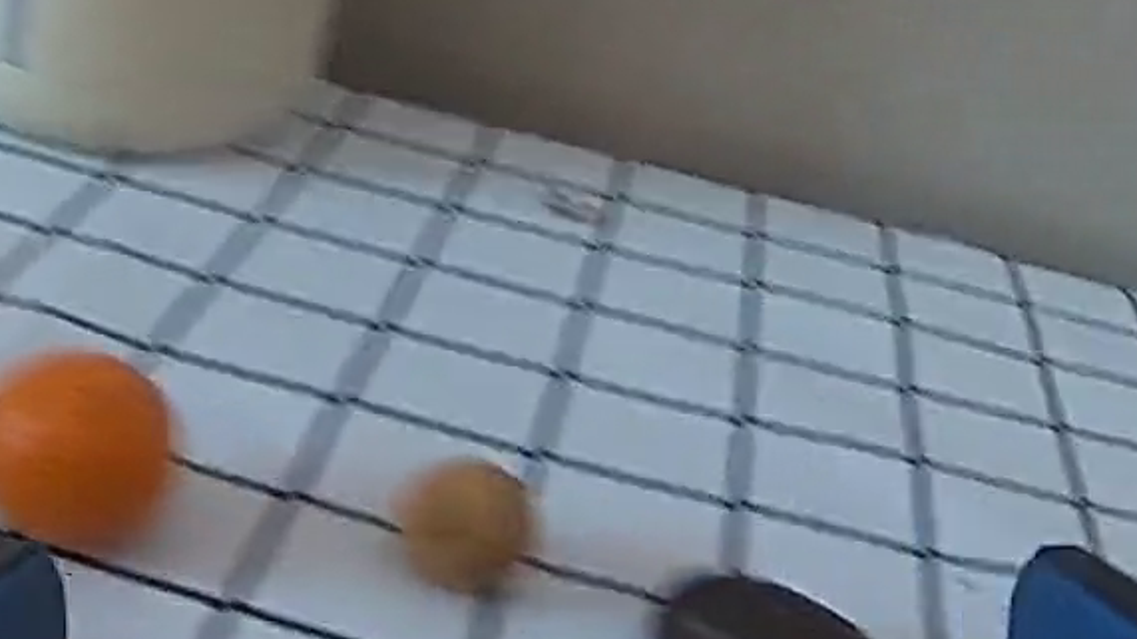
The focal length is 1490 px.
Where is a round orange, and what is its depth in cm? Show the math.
Pixel: (66, 430)
Opposite edges: (73, 353), (73, 548)
Apparent size = 548 - 353 = 195 px
Actual size ≈ 3.8 cm
Distance from the camera = focal length × actual size / apparent size = 1490 × 3.8 / 195 = 29.0 cm
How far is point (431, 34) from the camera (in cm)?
55.0
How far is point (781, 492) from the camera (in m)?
0.356
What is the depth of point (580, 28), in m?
0.541
